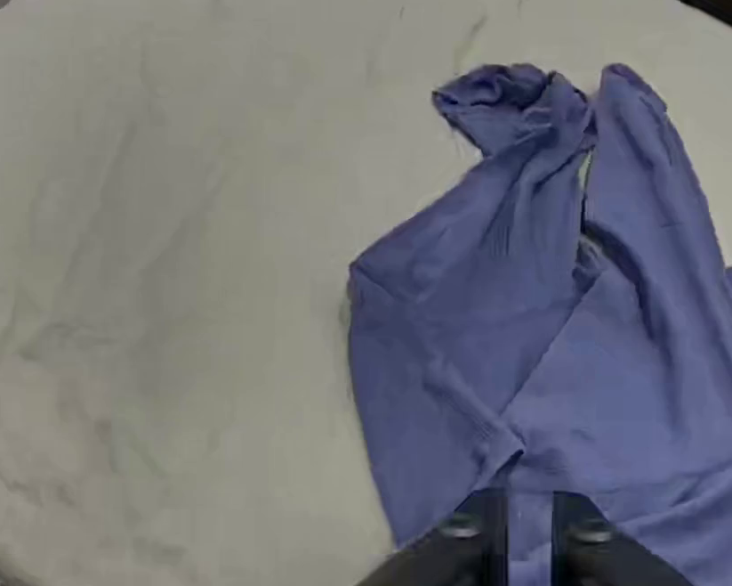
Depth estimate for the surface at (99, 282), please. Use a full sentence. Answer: The distance between the lens and the surface at (99, 282) is 28.4 cm.
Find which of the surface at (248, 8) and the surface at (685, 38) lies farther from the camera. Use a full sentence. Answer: Between the surface at (685, 38) and the surface at (248, 8), the one that lies farther from the camera is the surface at (685, 38).
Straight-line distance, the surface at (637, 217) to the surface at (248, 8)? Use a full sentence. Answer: As the crow flies, the surface at (637, 217) to the surface at (248, 8) is 44.4 cm.
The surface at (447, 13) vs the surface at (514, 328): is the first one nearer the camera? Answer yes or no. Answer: No
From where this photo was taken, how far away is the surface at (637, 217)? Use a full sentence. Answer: In this image, the depth of the surface at (637, 217) is roughly 33.7 cm.
